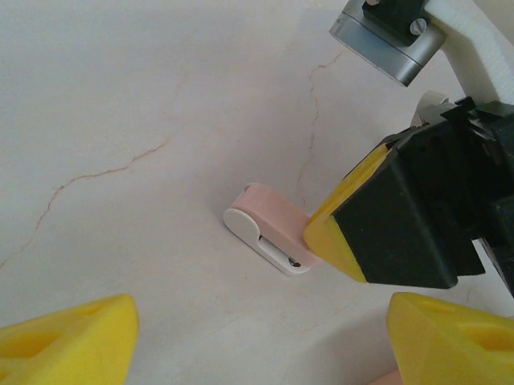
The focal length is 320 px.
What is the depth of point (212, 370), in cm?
16.7
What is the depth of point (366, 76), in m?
0.34
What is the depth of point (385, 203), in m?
0.13
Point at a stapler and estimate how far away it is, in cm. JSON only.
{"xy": [265, 228], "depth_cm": 18.4}
